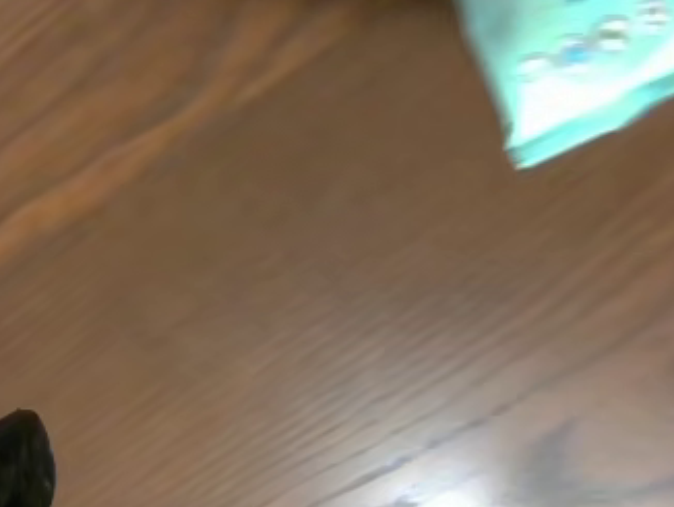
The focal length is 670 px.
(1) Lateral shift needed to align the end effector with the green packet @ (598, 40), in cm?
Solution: Right 7.7 centimeters.
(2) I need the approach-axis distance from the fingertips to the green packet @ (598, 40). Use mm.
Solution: 171 millimeters.
